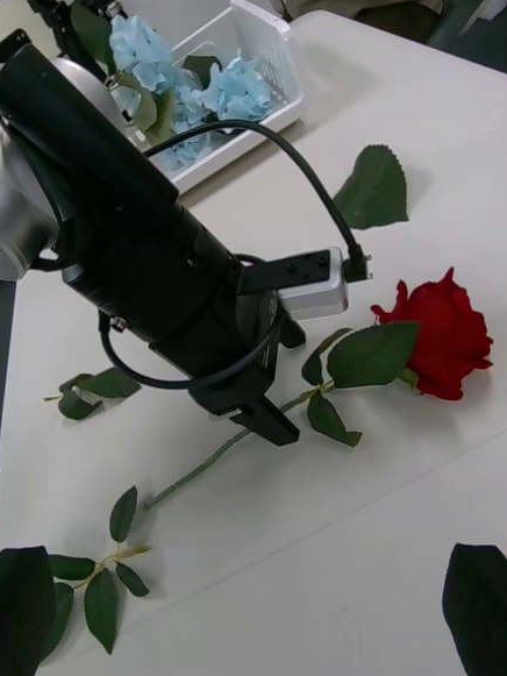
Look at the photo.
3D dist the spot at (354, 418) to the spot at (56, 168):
267 millimetres.
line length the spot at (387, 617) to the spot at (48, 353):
511 millimetres.
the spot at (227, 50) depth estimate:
766 millimetres.
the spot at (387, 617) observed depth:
276 millimetres.
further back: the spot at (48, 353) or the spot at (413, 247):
The spot at (48, 353).
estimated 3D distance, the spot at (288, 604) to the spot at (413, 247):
317 millimetres.
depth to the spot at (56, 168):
219 millimetres.
